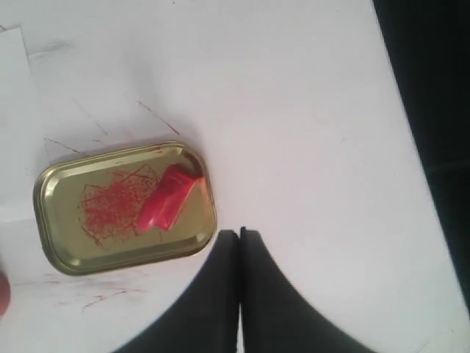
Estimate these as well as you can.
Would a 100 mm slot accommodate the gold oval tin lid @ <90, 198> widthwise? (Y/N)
Y

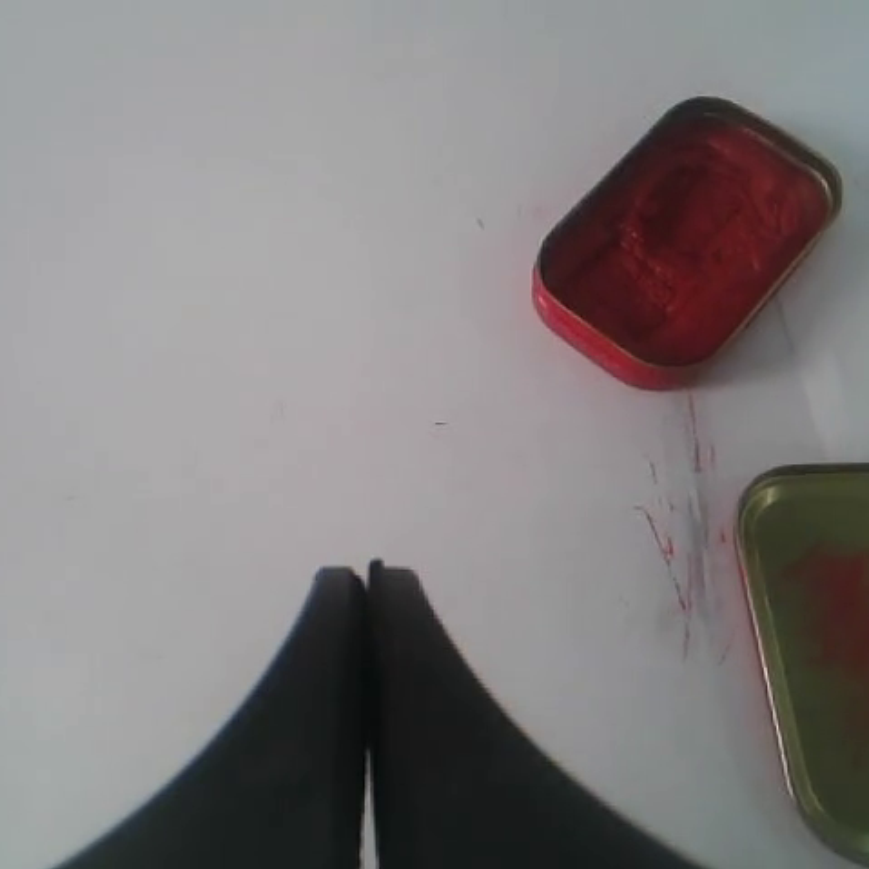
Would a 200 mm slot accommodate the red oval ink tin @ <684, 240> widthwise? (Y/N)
Y

